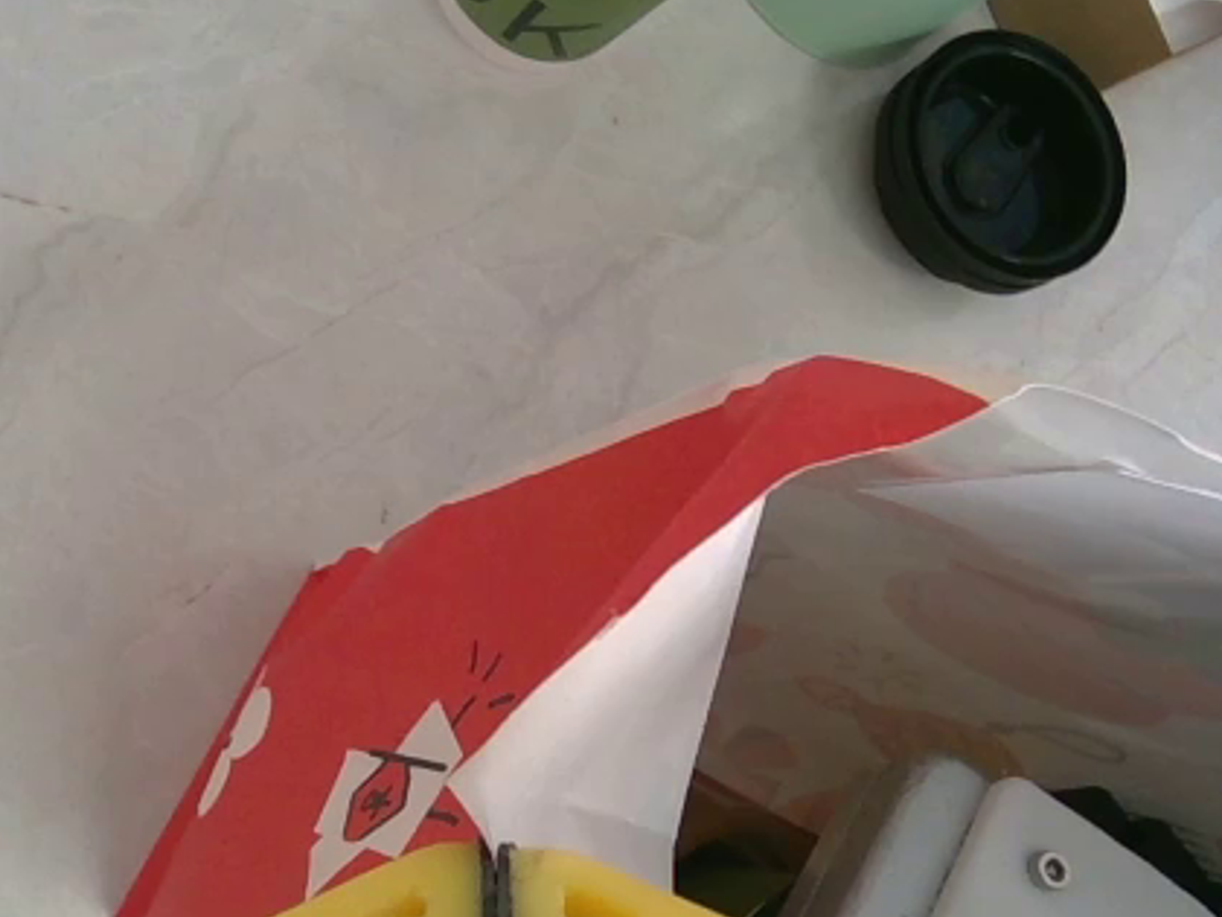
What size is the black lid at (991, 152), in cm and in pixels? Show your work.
Real size ~ 8.7 cm
Endpoints: (940, 50), (1053, 276)
Apparent size = sqrt((1053 - 940)**2 + (276 - 50)**2) = 253 px
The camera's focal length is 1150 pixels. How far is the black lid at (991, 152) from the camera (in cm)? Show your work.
Depth = focal length * real size / apparent size = 1150 * 8.7 / 253 = 39.5 cm
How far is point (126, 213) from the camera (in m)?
0.31
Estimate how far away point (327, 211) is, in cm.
33.4
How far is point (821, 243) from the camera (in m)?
0.40
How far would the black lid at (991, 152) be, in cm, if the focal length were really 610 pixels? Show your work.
Depth = focal length * real size / apparent size = 610 * 8.7 / 253 = 21.0 cm
